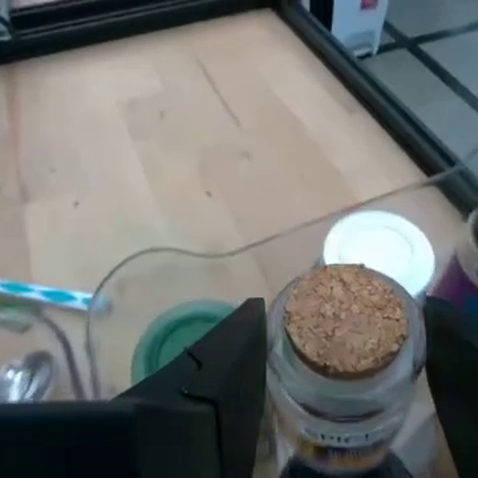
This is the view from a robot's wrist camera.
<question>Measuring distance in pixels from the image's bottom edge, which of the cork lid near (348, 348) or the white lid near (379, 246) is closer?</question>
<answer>The cork lid</answer>
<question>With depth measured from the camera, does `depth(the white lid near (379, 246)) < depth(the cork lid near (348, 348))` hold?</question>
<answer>No</answer>
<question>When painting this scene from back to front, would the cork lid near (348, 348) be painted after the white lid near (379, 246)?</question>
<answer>Yes</answer>
